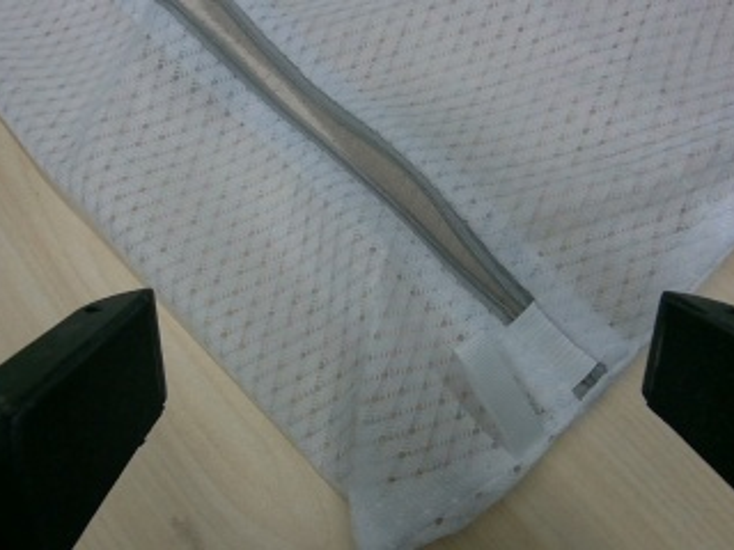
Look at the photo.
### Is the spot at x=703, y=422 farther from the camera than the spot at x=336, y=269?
no

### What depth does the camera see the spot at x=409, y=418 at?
Close to 0.147 m.

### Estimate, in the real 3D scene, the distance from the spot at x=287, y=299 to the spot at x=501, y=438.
approx 0.076 m

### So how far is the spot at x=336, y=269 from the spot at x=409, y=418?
They're about 0.052 m apart.

